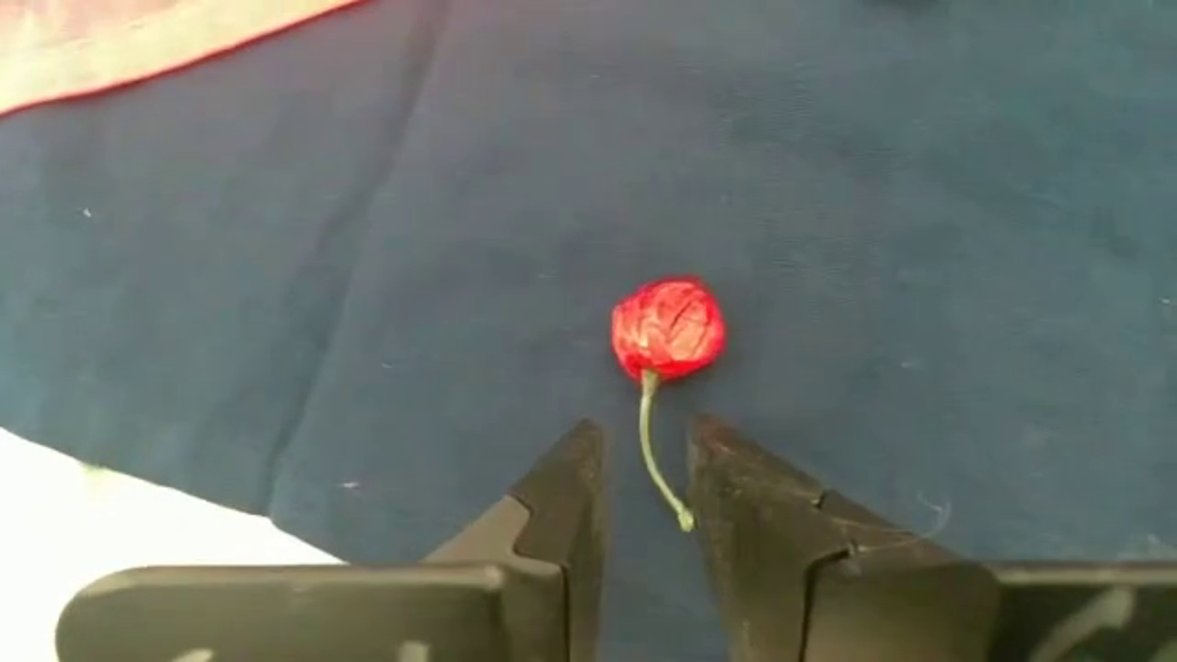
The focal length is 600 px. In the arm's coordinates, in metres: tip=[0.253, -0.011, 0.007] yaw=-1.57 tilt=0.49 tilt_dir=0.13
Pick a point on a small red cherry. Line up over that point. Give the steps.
Small red cherry: at (670, 330)
Spot straight below the gripper: (648, 434)
Error right in the picture ≈ 0.004 m
Error up in the picture ≈ 0.019 m
Picture right, in the arm's axes = (cos(yaw), sin(yaw)) = (cos(-1.57), sin(-1.57)) = (0.001, -1.000)
Picture up, in the arm's axes = (-sin(yaw), cos(yaw)) = (1.000, 0.001)
Move = error right × picture right + error up × picture up = 0.004 × (0.001, -1.000) + 0.019 × (1.000, 0.001) = (0.019, -0.004) m
Goal = tip + move = (0.253, -0.011) + (0.019, -0.004) = (0.272, -0.015) m
Length of the move = √(0.019² + (-0.004)²) = 0.019 m
Lined up to begin with (within 0.02 m)? 0.019 < 0.02, so yes
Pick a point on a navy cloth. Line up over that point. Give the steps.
Navy cloth: at (920, 219)
Spot straight below the gripper: (648, 434)
Error right in the picture ≈ 0.057 m
Error up in the picture ≈ 0.044 m
Picture right, in the arm's axes = (cos(yaw), sin(yaw)) = (cos(-1.57), sin(-1.57)) = (0.001, -1.000)
Picture up, in the arm's axes = (-sin(yaw), cos(yaw)) = (1.000, 0.001)
Move = error right × picture right + error up × picture up = 0.057 × (0.001, -1.000) + 0.044 × (1.000, 0.001) = (0.044, -0.057) m
Goal = tip + move = (0.253, -0.011) + (0.044, -0.057) = (0.297, -0.068) m
Length of the move = √(0.044² + (-0.057)²) = 0.072 m
Lined up to begin with (within 0.02 m)? 0.072 ≥ 0.02, so no
